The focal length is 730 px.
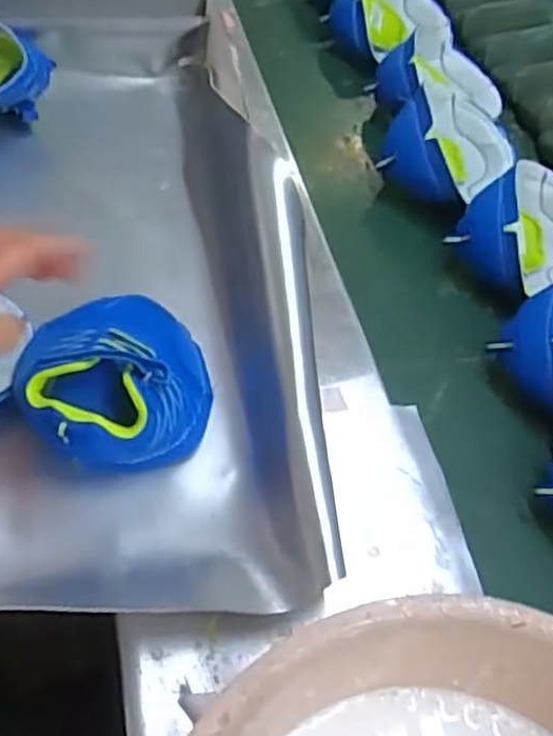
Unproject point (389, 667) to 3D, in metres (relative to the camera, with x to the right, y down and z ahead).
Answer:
(0.064, 0.170, 0.409)

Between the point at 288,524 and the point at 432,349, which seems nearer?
the point at 288,524

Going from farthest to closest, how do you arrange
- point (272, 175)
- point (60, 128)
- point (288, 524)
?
point (60, 128) > point (272, 175) > point (288, 524)

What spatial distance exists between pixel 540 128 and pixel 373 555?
0.653m

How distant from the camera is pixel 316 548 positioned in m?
0.478

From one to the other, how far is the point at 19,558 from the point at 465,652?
289mm

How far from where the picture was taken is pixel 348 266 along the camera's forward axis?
809 mm

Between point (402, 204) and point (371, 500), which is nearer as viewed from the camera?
point (371, 500)

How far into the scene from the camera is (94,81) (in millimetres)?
817

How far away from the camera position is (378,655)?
397 mm

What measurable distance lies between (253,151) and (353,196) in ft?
0.833

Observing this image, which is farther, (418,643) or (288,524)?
(288,524)

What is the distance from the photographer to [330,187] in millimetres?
861

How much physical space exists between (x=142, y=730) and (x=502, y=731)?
8.26 inches

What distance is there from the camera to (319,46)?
1021 mm

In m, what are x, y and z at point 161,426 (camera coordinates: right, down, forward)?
(-0.080, 0.041, 0.510)

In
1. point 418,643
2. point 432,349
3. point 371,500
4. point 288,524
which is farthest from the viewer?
point 432,349

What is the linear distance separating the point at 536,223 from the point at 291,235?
31.7cm

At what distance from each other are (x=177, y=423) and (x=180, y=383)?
3.1 cm

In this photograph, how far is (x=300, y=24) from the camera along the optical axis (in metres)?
1.038

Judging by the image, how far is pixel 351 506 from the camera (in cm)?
54.5

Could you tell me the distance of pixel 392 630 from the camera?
14.91 inches

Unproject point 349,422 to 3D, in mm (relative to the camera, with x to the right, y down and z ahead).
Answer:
(60, 45, 596)
